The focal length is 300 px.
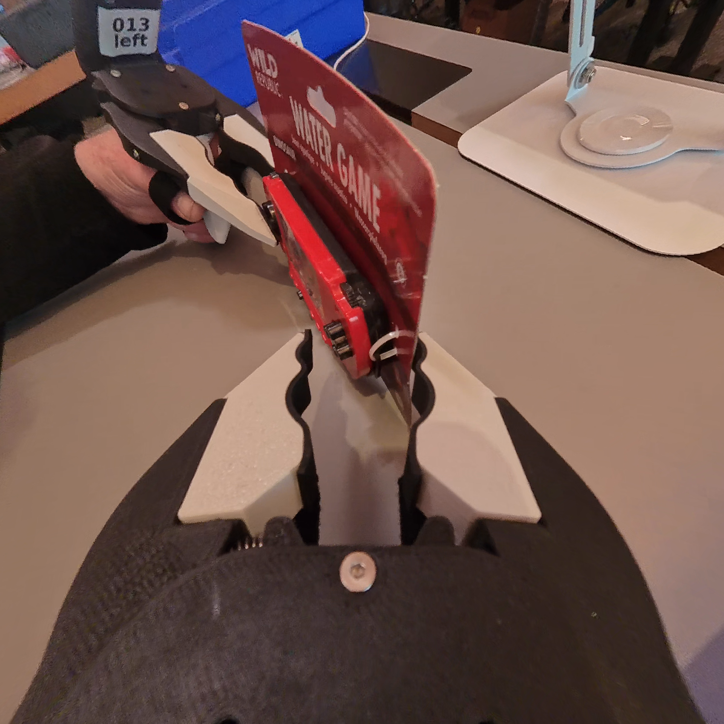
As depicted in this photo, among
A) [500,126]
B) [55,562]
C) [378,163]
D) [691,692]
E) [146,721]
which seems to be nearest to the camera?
[146,721]

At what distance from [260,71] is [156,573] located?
0.739 ft

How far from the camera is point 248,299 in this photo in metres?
0.273

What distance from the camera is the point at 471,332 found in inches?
8.08

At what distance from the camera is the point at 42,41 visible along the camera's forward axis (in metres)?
0.504

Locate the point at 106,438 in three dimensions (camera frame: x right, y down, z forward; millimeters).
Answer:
(-201, 60, 238)

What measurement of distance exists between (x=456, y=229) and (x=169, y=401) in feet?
0.891

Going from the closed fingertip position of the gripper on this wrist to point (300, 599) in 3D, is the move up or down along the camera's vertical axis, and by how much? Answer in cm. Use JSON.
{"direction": "down", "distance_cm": 5.1}

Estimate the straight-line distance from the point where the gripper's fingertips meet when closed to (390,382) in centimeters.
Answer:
3.2

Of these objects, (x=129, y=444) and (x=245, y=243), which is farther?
(x=245, y=243)

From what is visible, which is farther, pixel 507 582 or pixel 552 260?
pixel 552 260

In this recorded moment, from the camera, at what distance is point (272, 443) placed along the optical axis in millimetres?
77

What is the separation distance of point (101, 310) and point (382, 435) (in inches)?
12.93

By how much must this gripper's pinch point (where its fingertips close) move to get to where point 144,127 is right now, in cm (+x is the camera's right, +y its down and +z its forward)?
(-14.5, -14.1, 4.9)

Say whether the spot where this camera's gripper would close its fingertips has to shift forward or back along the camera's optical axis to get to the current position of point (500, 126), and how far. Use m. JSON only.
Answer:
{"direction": "forward", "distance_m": 0.141}

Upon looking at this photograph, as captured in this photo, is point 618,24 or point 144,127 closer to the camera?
point 144,127

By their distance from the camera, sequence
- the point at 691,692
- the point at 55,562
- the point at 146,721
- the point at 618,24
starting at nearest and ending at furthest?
the point at 146,721
the point at 691,692
the point at 55,562
the point at 618,24

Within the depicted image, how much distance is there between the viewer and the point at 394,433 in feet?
0.613

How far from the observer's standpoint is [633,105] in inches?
10.15

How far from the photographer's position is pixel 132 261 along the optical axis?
1.141 feet

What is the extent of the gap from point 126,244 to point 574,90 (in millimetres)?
456

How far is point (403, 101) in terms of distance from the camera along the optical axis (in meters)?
0.367

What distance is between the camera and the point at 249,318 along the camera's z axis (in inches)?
10.32

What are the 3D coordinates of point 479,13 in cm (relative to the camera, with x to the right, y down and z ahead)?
(63.1, -187.1, 163.2)

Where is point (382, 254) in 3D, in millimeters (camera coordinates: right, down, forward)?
(7, -39, 110)

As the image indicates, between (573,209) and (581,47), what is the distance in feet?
0.505

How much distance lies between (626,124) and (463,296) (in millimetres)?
200
